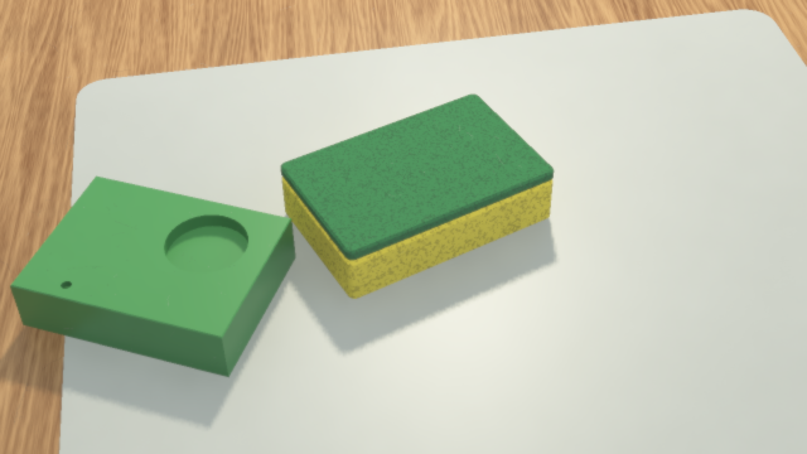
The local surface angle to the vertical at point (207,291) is 90°.
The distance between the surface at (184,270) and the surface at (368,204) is 9 centimetres.
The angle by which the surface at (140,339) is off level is 90°.
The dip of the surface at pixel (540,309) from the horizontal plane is 0°.
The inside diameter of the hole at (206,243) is 4 centimetres.
